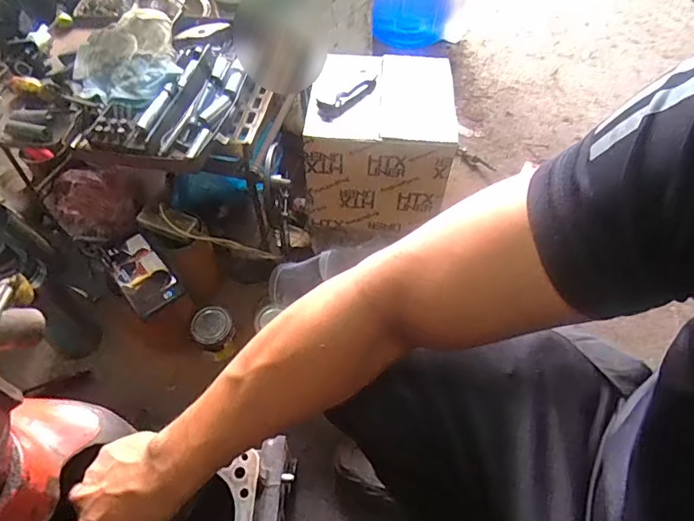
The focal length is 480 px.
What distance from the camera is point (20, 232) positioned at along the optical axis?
0.86 meters

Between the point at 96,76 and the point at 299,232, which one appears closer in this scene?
the point at 96,76

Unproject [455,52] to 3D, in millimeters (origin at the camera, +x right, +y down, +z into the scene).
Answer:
(321, -617, 1431)

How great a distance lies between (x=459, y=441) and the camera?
42.0cm

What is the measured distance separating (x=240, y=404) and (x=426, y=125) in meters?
0.47

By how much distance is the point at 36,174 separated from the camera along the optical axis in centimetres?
97.1

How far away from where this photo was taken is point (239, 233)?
3.094 feet

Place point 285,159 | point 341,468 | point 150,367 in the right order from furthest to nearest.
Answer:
point 285,159 > point 150,367 > point 341,468

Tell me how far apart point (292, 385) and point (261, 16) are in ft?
2.36

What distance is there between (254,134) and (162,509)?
0.51m

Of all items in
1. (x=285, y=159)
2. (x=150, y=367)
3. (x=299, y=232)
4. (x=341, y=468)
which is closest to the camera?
(x=341, y=468)

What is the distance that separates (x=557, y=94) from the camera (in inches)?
51.35

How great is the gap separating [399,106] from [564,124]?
71.0cm

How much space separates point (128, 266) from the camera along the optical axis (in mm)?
728

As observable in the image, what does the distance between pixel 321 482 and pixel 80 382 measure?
0.45 meters

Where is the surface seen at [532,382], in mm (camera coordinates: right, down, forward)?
(166, 109, 436)

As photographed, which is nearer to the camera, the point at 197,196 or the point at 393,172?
the point at 393,172

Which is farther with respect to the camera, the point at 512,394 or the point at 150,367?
the point at 150,367

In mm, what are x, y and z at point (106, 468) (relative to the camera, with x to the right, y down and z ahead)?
(-211, 182, 415)

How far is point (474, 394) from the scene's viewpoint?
0.43 m

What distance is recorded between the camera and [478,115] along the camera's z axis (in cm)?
126.0

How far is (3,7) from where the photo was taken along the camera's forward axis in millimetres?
1517

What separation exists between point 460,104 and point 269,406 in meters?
1.12
